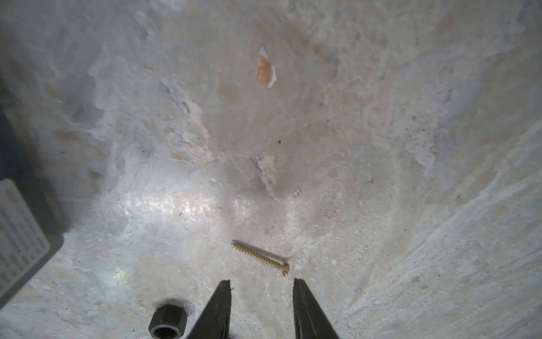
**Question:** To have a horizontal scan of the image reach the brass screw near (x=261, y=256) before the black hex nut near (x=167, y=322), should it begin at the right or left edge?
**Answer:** right

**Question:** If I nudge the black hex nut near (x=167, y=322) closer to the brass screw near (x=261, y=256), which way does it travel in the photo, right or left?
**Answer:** right

